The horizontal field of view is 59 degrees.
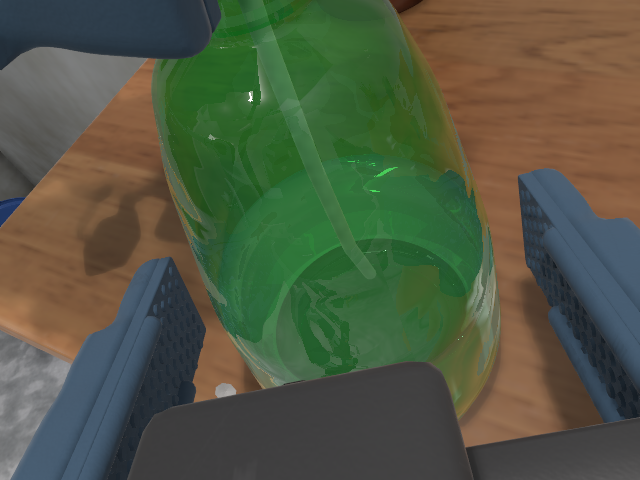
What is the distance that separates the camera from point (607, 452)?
0.065 m

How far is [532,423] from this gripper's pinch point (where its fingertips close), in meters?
0.087

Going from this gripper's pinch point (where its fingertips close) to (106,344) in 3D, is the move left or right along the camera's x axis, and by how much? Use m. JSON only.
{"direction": "left", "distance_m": 0.056}

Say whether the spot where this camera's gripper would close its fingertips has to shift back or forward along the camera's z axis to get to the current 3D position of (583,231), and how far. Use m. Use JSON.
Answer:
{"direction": "back", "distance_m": 0.042}

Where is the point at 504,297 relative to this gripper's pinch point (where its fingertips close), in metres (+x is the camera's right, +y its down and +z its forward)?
(0.061, 0.017, 0.054)

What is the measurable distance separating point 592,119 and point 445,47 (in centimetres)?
9.1

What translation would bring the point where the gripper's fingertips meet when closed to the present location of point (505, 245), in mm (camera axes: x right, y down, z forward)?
(66, -3, 67)

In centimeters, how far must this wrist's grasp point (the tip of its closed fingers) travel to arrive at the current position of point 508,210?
10.5

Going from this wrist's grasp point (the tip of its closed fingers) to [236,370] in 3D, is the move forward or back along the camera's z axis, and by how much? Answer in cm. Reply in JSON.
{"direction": "forward", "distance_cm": 6.4}

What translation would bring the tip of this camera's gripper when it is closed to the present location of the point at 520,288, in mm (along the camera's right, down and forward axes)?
(68, 13, 55)

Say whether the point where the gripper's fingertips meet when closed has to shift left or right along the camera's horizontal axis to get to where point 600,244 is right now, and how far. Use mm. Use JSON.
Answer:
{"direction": "right", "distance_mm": 47}

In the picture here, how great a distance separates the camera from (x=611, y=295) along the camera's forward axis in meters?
0.100

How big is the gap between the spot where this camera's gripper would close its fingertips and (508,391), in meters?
0.081

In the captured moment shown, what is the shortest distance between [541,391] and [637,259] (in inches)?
3.86

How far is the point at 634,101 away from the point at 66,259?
278 mm

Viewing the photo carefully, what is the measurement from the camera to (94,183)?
0.310m

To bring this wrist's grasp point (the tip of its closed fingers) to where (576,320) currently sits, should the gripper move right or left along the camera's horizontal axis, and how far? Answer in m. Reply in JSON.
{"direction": "right", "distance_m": 0.046}

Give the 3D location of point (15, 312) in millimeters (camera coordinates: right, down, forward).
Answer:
(-146, 35, 269)

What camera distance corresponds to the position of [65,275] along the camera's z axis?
0.902 ft

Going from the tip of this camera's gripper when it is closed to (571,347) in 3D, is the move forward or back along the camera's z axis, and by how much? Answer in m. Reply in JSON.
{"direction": "back", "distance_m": 0.036}
